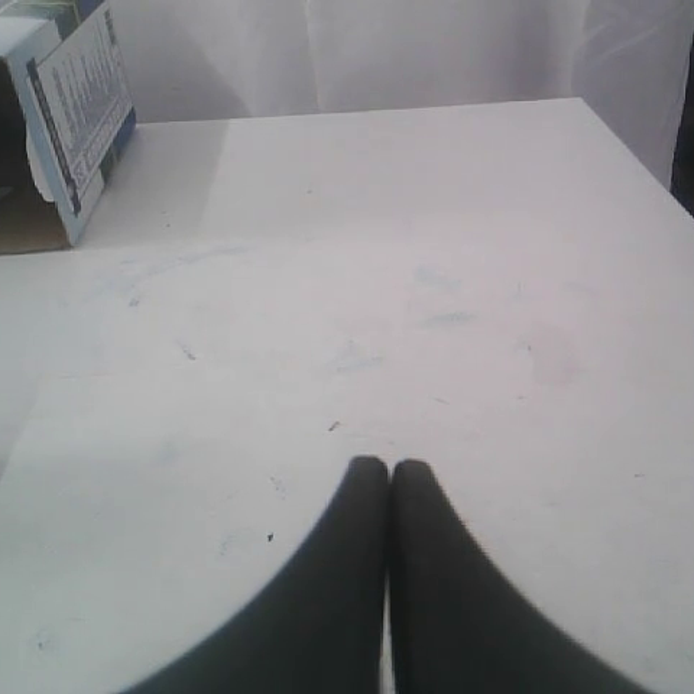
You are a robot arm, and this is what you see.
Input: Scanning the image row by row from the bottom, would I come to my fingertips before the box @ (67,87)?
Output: Yes.
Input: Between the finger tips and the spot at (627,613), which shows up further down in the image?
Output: In the image, the spot at (627,613) appears further down.
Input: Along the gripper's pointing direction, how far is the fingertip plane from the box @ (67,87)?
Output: It's 0.360 m.
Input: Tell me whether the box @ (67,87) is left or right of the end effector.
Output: Left for the box @ (67,87).
